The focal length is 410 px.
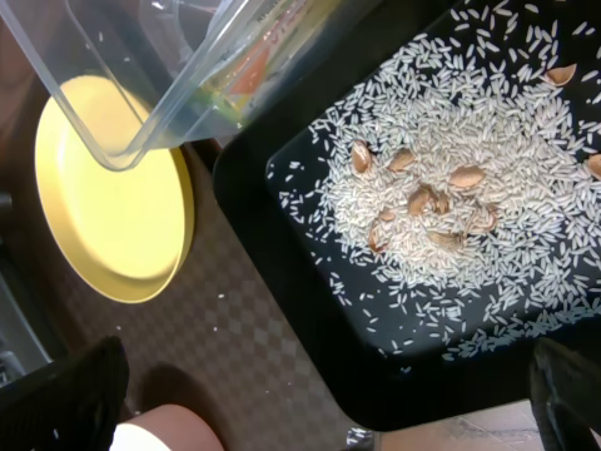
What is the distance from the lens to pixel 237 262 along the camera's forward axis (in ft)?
1.000

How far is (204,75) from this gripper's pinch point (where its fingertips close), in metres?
0.130

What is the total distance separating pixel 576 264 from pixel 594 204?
0.030m

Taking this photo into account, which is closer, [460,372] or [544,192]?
[544,192]

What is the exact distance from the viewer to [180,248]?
1.015 ft

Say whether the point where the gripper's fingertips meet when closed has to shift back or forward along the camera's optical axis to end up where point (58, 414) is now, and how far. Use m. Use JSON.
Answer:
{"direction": "back", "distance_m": 0.020}

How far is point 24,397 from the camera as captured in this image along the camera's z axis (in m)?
0.071

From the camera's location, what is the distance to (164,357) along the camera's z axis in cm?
38.2

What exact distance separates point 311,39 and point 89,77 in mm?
113

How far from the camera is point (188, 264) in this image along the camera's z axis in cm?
33.3

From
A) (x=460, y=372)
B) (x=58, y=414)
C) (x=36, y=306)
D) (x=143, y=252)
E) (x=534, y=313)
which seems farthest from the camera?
(x=36, y=306)

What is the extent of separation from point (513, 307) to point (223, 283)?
20.4 cm

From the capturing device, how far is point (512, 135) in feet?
0.621

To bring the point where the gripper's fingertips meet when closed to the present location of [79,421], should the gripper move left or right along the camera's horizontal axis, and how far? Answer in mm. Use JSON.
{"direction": "left", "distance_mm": 48}

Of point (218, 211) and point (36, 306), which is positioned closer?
point (218, 211)

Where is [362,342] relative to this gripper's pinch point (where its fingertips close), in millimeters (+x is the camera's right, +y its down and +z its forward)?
(36, 42, 170)

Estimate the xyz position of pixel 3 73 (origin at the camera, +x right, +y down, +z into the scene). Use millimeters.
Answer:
(-288, -148, 405)

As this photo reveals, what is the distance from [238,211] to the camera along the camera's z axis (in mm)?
253

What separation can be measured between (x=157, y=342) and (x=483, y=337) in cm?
28.8

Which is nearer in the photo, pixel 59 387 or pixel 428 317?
pixel 59 387

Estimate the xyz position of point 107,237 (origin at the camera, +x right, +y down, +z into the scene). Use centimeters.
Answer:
(-17.5, 1.1, 37.8)

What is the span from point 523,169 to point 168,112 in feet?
0.538

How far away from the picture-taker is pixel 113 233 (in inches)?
14.67

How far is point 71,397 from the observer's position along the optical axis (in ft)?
0.259

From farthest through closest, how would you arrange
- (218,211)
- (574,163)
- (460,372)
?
(218,211), (460,372), (574,163)

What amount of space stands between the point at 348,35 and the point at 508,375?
0.190 m

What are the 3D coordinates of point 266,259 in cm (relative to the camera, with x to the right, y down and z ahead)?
(-2.1, 2.1, 25.5)
